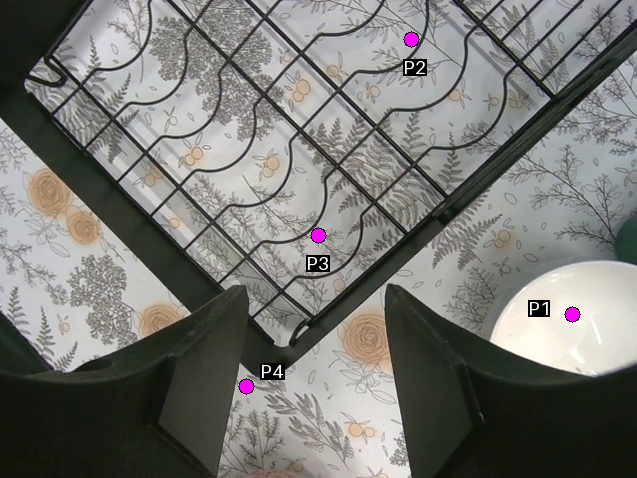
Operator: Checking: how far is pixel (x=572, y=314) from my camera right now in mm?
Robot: About 279mm.
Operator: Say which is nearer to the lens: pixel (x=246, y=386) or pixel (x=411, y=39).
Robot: pixel (x=411, y=39)
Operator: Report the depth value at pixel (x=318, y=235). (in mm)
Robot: I'd say 298mm.
